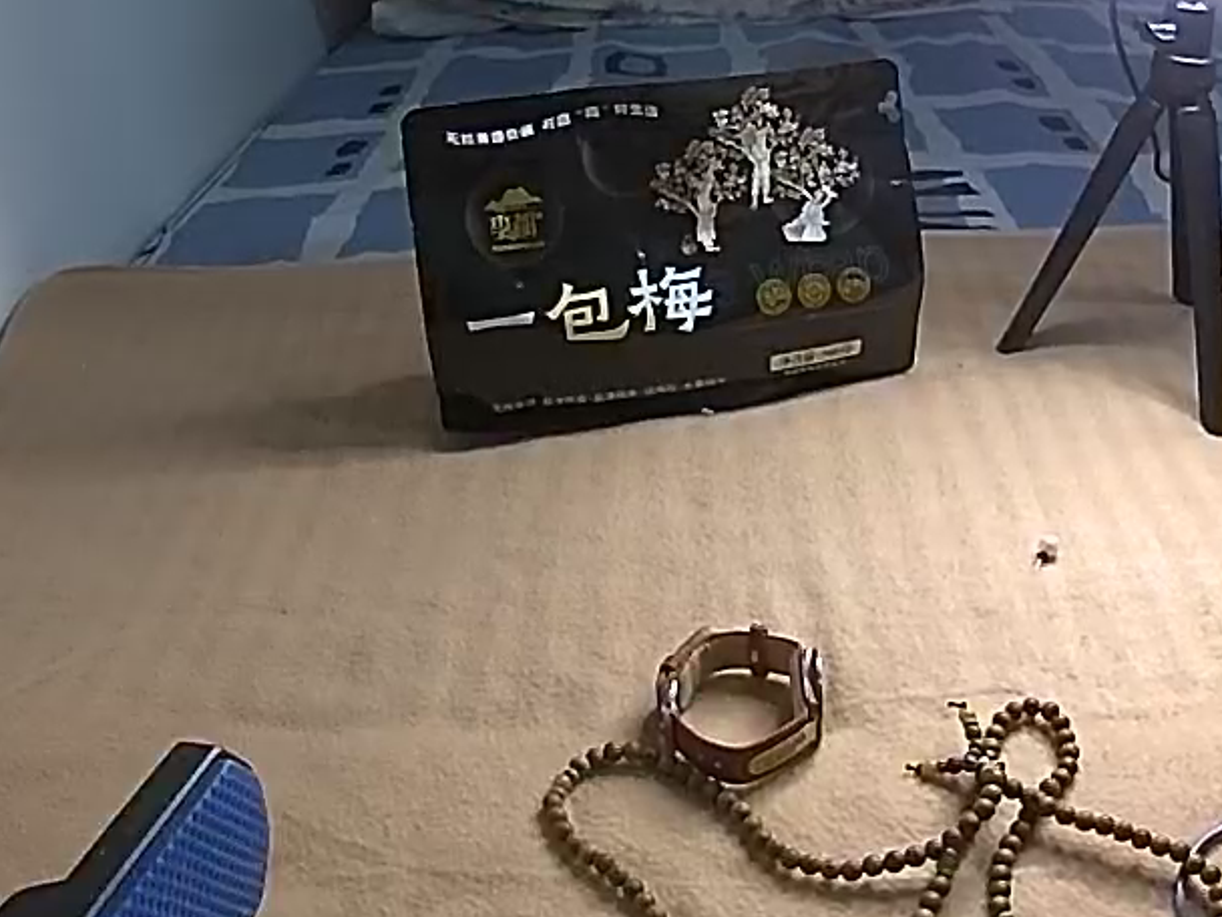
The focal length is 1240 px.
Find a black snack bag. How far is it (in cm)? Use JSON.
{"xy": [670, 244], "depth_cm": 56.5}
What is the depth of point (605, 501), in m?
0.53
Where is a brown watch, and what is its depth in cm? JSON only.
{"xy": [726, 652], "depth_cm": 43.7}
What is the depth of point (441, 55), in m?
1.20
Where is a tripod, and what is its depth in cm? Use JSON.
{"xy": [1172, 99], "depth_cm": 56.4}
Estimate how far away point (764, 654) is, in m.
0.43
